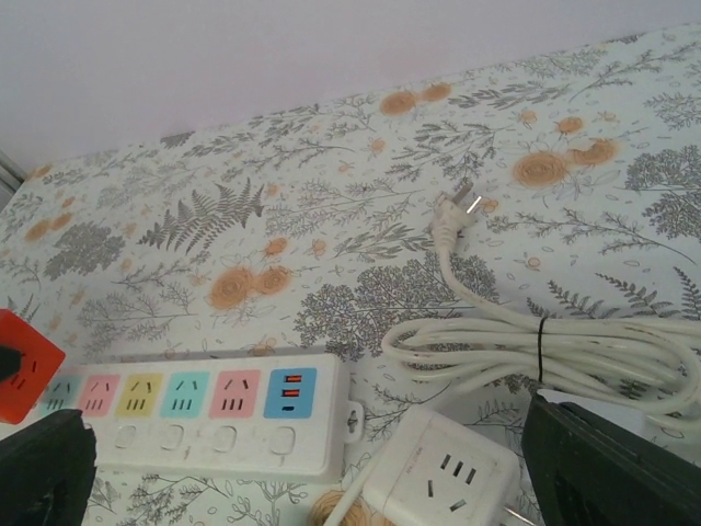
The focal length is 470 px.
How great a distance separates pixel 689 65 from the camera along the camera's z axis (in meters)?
0.41

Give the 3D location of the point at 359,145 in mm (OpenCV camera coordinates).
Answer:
(8, -121, 487)

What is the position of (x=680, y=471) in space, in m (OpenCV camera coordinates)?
(0.045, 0.029, 0.068)

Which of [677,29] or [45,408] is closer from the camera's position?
[45,408]

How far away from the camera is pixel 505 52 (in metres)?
0.49

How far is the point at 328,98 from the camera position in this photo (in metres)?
0.56

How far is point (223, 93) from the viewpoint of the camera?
56.6cm

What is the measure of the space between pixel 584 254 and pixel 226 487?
292 mm

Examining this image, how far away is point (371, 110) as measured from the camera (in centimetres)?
51.8

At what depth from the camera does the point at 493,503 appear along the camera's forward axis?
0.21 metres

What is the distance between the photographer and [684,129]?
0.38 m

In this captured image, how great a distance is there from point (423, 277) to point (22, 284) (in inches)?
18.90

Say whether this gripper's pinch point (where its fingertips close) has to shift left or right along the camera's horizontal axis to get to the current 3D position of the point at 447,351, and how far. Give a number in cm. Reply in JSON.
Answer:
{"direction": "right", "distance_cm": 6.4}

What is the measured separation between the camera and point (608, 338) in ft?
0.84

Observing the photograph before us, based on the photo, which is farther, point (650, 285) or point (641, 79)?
point (641, 79)

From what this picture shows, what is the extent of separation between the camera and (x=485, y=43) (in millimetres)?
480

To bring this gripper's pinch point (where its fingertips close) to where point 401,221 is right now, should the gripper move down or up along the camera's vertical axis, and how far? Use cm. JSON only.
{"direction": "up", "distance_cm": 7.0}

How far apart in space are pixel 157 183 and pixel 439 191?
355 millimetres

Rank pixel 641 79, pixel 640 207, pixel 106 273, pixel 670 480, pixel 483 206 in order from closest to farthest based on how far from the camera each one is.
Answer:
pixel 670 480, pixel 640 207, pixel 483 206, pixel 641 79, pixel 106 273

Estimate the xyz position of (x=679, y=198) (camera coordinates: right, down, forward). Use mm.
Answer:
(225, -44, 342)

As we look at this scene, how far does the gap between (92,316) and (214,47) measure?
0.32 metres

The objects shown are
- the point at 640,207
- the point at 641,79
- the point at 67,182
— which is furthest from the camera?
the point at 67,182

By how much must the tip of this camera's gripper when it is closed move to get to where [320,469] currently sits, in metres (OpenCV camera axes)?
(-0.011, 0.085, 0.176)

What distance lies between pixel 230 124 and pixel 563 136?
0.39 meters

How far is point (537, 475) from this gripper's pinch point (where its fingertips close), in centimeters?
4.5

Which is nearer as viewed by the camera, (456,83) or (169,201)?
(456,83)

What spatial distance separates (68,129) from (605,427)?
758 millimetres
